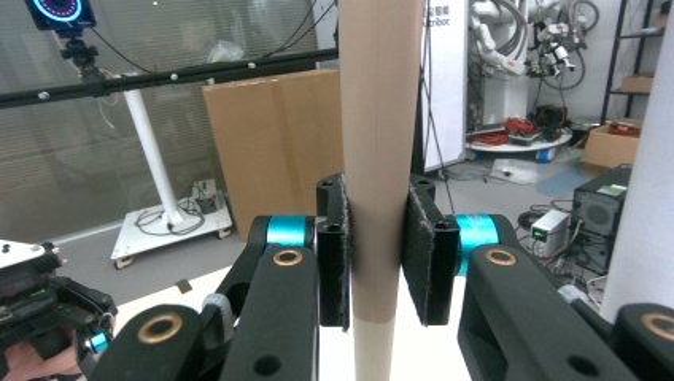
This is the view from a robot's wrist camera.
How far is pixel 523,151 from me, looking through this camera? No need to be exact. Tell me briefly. Roughly 273 cm.
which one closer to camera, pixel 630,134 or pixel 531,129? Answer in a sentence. The closer one is pixel 630,134.
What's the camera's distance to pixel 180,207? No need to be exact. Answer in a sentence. The camera is 232 cm from pixel 180,207.
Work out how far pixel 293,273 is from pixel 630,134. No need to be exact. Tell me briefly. Looks like 285 cm.
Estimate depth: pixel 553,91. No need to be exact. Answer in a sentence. It's 310 cm away.
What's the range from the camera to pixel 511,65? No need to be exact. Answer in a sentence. It's roughly 257 cm from the lens.
